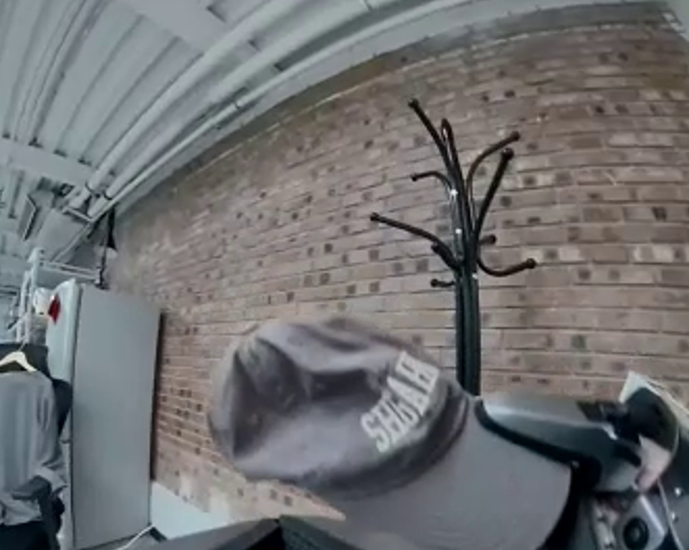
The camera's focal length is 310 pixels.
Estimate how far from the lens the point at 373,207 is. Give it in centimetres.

127.3 cm

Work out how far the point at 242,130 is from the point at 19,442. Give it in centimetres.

203.3 cm

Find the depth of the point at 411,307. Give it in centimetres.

108.5 cm

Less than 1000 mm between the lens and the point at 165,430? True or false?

false

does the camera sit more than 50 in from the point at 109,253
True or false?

true

